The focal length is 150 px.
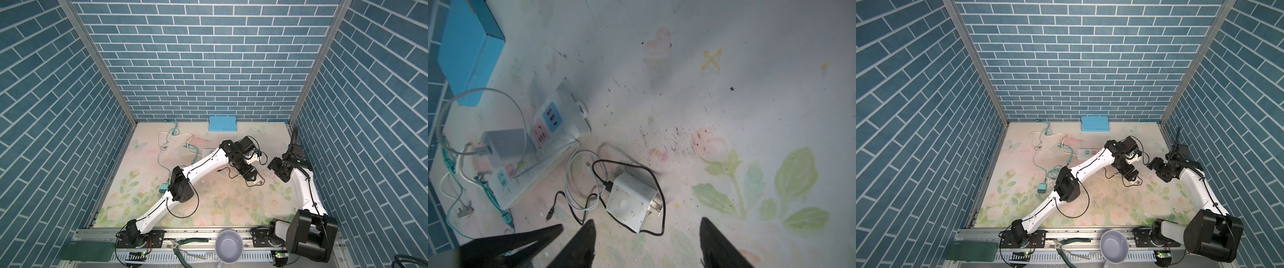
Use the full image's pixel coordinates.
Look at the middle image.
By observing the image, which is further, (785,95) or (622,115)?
(622,115)

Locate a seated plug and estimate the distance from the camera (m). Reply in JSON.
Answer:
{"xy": [505, 145], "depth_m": 0.231}

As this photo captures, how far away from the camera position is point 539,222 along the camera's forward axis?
1.124ft

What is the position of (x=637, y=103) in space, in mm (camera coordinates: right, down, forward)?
(-9, -45, 210)

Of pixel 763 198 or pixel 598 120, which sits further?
pixel 598 120

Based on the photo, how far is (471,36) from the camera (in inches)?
11.66

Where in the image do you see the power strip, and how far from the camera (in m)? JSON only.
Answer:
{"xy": [558, 129], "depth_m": 0.235}

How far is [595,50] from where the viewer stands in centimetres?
22.7

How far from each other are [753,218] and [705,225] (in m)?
0.132

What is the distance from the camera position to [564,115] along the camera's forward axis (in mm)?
227

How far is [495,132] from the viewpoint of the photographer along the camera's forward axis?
0.231 meters

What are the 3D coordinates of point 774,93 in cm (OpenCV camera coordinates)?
(13.1, -4.3, 15.1)

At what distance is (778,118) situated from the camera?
153 mm

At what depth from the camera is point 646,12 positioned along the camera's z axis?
0.623 feet

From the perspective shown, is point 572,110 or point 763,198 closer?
point 763,198

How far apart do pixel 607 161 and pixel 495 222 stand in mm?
449

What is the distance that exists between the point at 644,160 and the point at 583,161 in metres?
0.118

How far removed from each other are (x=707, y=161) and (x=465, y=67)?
1.662 feet

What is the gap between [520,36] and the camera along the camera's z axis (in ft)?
0.936
